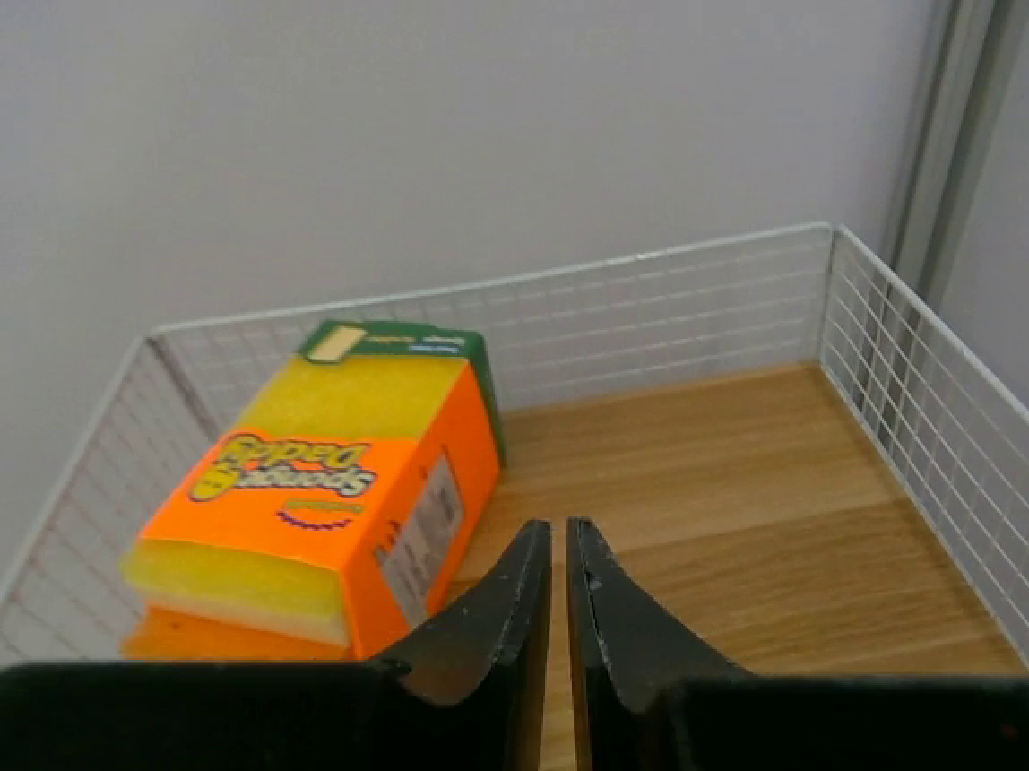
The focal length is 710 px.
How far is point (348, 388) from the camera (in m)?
0.250
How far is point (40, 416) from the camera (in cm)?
40.4
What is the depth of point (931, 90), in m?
0.365
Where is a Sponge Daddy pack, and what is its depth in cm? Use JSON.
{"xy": [319, 528], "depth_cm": 19.9}
